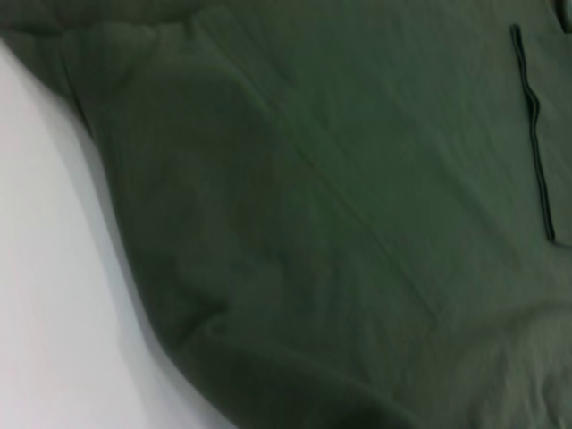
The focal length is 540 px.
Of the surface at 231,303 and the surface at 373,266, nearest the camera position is the surface at 231,303.
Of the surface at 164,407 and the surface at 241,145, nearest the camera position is the surface at 164,407.
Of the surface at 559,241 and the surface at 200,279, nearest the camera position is the surface at 200,279.
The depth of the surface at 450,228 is 30.8 cm.
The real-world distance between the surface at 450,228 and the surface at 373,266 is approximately 6.9 cm.
